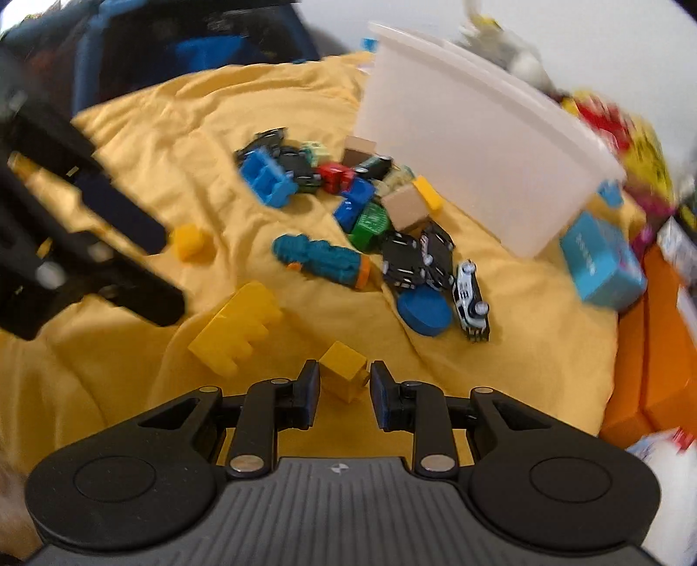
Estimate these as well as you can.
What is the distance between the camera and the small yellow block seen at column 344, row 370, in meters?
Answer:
0.144m
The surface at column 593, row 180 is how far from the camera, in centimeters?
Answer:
20.0cm
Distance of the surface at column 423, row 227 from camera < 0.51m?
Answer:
yes
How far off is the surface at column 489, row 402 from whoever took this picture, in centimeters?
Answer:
8.3cm
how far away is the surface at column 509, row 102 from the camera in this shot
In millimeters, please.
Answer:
207mm
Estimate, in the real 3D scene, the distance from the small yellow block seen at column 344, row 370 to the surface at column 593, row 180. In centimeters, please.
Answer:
24.9cm
